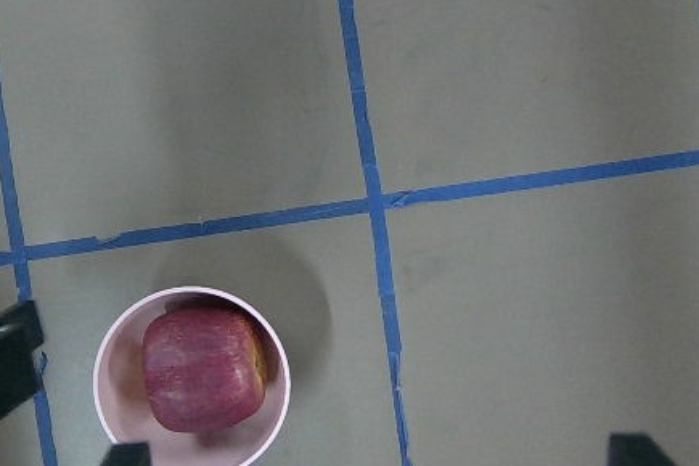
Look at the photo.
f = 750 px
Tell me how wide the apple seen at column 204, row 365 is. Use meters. 0.070 m
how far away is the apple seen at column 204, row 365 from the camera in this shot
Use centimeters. 43.7 cm
